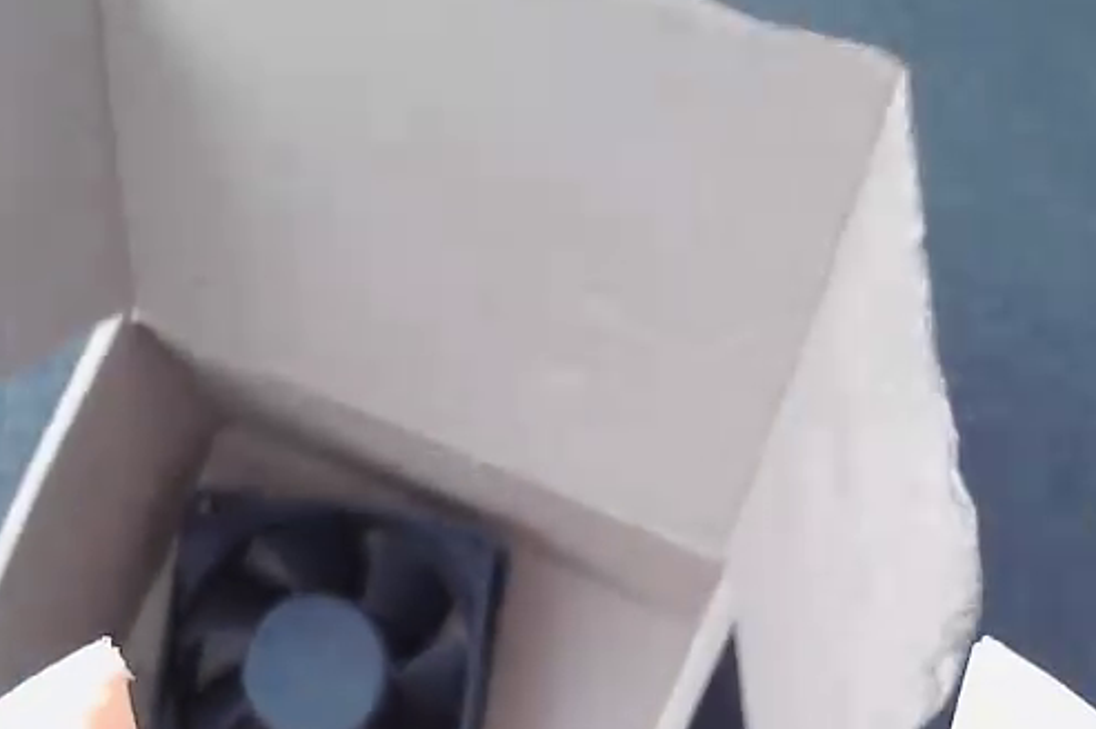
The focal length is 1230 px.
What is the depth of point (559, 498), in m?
0.290
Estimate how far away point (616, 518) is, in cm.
28.4
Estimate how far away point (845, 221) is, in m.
0.204
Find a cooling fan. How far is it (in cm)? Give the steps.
Position in the image: (325, 674)
Edges: (165, 660), (483, 700)
Span in pixels = sqrt((483 - 165)^2 + (700 - 660)^2) = 321 px
Actual span: about 9.3 cm
Distance from the camera = focal length * actual span / span in pixels = 1230 * 9.3 / 321 = 35.6 cm
